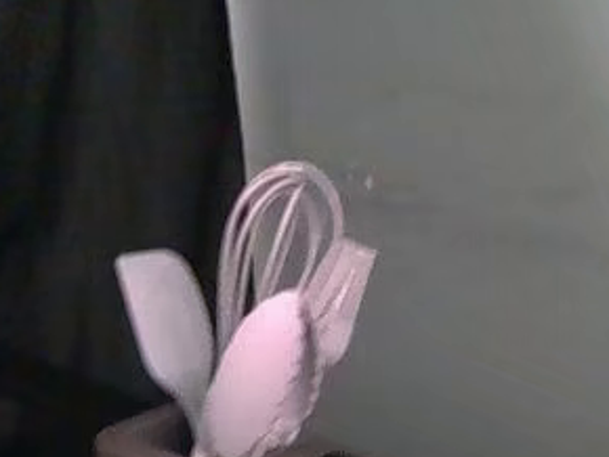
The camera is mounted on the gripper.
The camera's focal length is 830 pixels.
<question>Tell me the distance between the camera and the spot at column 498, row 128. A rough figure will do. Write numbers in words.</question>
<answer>eighty-three centimetres</answer>
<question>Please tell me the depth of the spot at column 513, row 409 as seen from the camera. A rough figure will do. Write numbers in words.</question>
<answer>eighty-six centimetres</answer>
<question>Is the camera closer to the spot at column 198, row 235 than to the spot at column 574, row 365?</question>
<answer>no</answer>
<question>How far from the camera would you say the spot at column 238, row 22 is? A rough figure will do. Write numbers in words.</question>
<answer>ninety-eight centimetres</answer>
